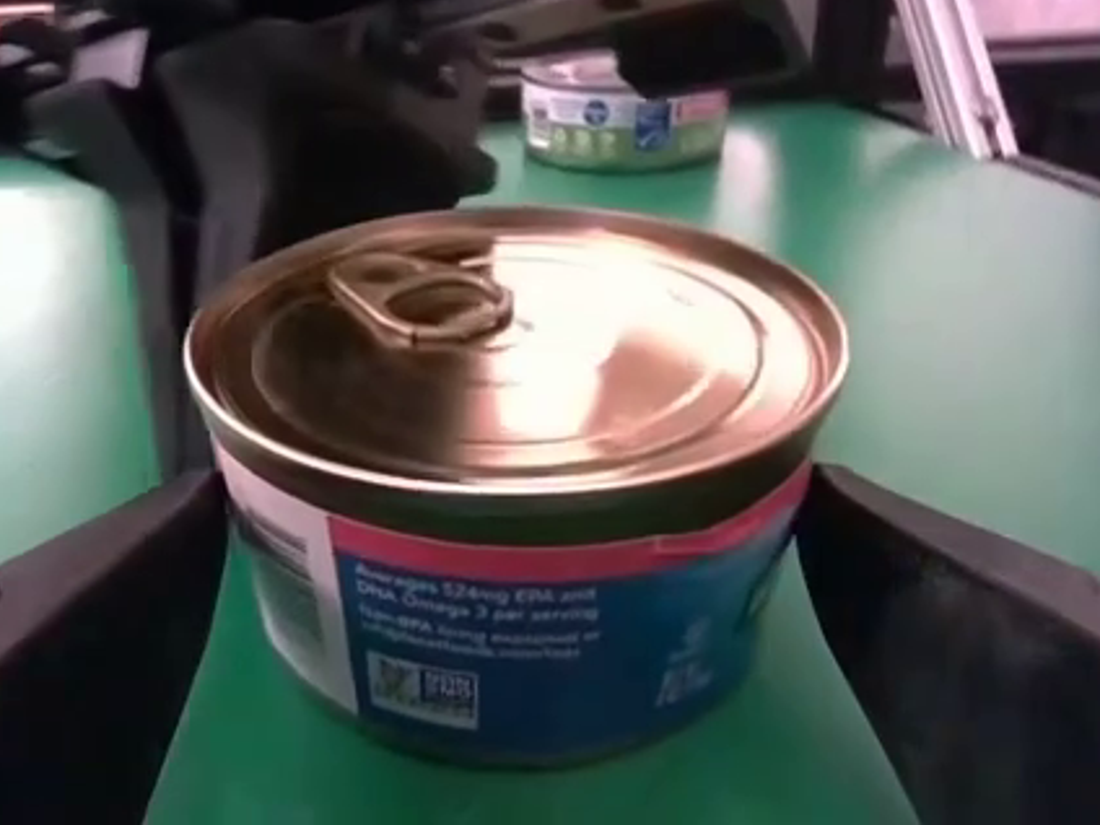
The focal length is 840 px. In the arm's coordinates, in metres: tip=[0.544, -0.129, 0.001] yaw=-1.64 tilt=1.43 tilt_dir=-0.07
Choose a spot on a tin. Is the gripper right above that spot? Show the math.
Tin: at (517, 387)
Going straight down, the gripper lands at: (522, 512)
Error right in the picture: about 0.000 m
Error up in the picture: about 0.003 m
Picture right, in the arm's axes = (cos(yaw), sin(yaw)) = (cos(-1.64), sin(-1.64)) = (-0.069, -0.998)
Picture up, in the arm's axes = (-sin(yaw), cos(yaw)) = (0.998, -0.069)
Move = error right * picture right + error up * picture up = 0.000 * (-0.069, -0.998) + 0.003 * (0.998, -0.069) = (0.003, 0.000) m
New position = tip + move = (0.544, -0.129) + (0.003, 0.000) = (0.547, -0.129) m
Distance to move = sqrt(0.003^2 + 0.000^2) = 0.003 m
Lined up (within 0.02 m)? 0.003 < 0.02, so yes
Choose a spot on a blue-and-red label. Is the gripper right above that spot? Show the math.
Blue-and-red label: at (527, 655)
Going straight down, the gripper lands at: (522, 512)
Error right in the picture: about -0.001 m
Error up in the picture: about -0.021 m
Picture right, in the arm's axes = (cos(yaw), sin(yaw)) = (cos(-1.64), sin(-1.64)) = (-0.069, -0.998)
Picture up, in the arm's axes = (-sin(yaw), cos(yaw)) = (0.998, -0.069)
Move = error right * picture right + error up * picture up = -0.001 * (-0.069, -0.998) + (-0.021) * (0.998, -0.069) = (-0.021, 0.002) m
New position = tip + move = (0.544, -0.129) + (-0.021, 0.002) = (0.523, -0.127) m
Distance to move = sqrt((-0.021)^2 + 0.002^2) = 0.021 m
Lined up (within 0.02 m)? 0.021 >= 0.02, so no
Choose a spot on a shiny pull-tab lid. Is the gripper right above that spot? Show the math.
Shiny pull-tab lid: at (418, 302)
Going straight down, the gripper lands at: (522, 512)
Error right in the picture: about -0.013 m
Error up in the picture: about 0.025 m
Picture right, in the arm's axes = (cos(yaw), sin(yaw)) = (cos(-1.64), sin(-1.64)) = (-0.069, -0.998)
Picture up, in the arm's axes = (-sin(yaw), cos(yaw)) = (0.998, -0.069)
Move = error right * picture right + error up * picture up = -0.013 * (-0.069, -0.998) + 0.025 * (0.998, -0.069) = (0.026, 0.011) m
New position = tip + move = (0.544, -0.129) + (0.026, 0.011) = (0.570, -0.118) m
Distance to move = sqrt(0.026^2 + 0.011^2) = 0.028 m
Lined up (within 0.02 m)? 0.028 >= 0.02, so no
